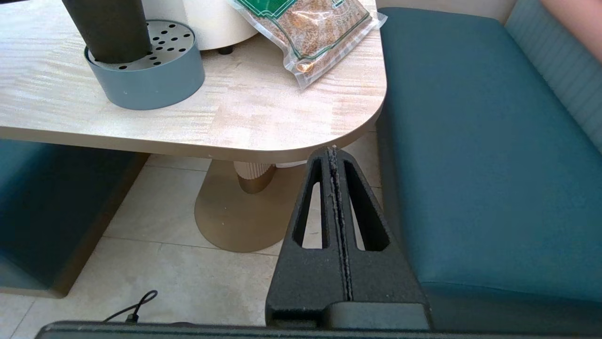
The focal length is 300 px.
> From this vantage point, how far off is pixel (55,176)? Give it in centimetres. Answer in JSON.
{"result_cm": 77.1}
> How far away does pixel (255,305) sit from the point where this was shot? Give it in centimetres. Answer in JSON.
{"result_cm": 91.0}
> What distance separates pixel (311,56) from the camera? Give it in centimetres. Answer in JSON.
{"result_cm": 37.1}
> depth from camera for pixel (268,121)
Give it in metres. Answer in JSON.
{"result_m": 0.331}
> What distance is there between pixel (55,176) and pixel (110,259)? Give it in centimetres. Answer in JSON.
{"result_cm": 35.2}
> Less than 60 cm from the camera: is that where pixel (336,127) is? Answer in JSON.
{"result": true}
